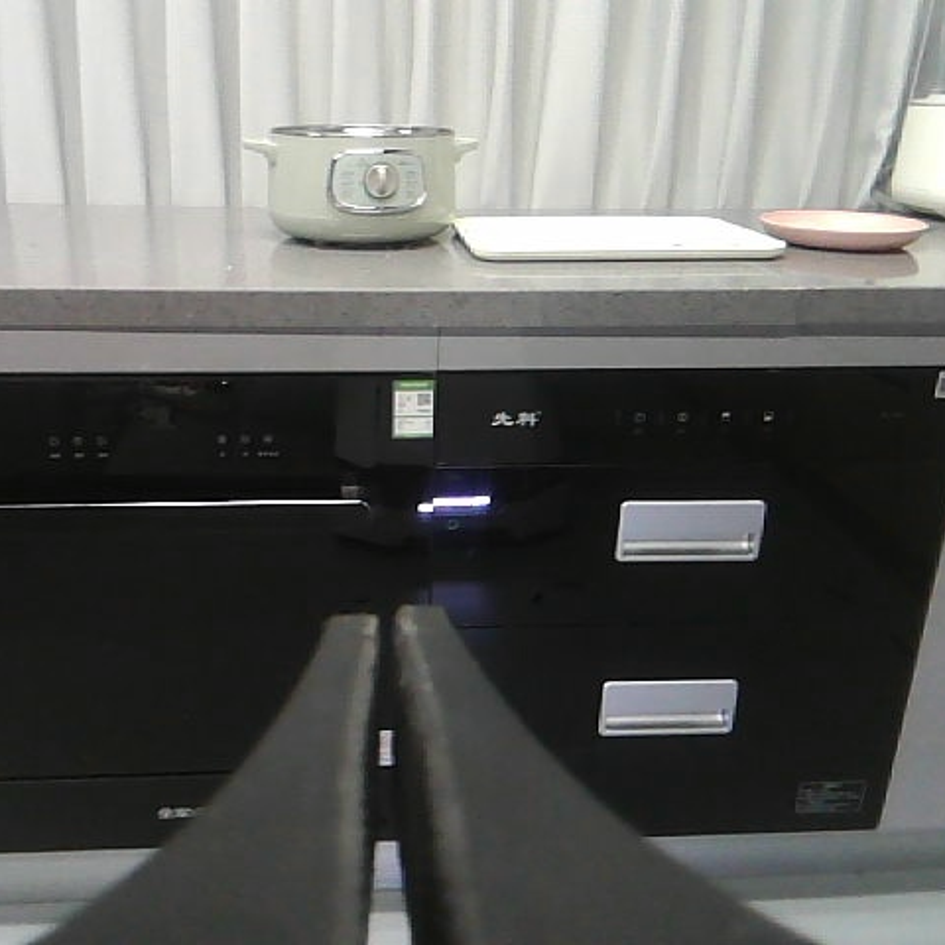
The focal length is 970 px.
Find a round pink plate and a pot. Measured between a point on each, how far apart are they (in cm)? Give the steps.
Round pink plate: pixel (859, 231), depth ≈ 118.0 cm
Pot: pixel (347, 182), depth ≈ 116.0 cm
Offset in the image plane ≈ 61.7 cm
Depth offset = 118.0 - 116.0 = 2.0 cm
Total distance = √(offset in the image plane² + depth offset²) = √(61.7² + 2.0²) = 61.7 cm
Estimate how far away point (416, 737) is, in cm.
9.3
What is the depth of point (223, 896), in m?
0.06
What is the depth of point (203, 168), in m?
1.56
